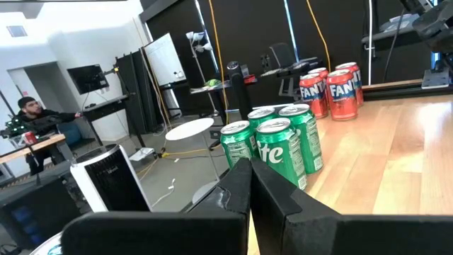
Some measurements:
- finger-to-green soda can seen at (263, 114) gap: 32.3 cm
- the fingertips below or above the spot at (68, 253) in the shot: above
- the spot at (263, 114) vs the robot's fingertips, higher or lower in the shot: higher
